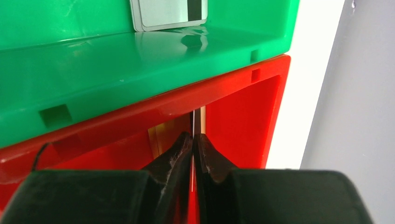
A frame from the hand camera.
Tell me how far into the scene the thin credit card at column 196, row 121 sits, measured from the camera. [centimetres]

Approximately 14.3 centimetres.

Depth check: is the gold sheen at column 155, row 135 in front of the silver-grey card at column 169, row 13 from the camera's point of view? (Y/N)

N

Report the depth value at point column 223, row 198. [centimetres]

Estimated at 4.1 centimetres.

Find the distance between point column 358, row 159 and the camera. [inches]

Close to 16.5 inches.

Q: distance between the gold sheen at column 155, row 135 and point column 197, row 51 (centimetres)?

Just about 10.0 centimetres.

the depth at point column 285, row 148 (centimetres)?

Estimated at 40.3 centimetres.

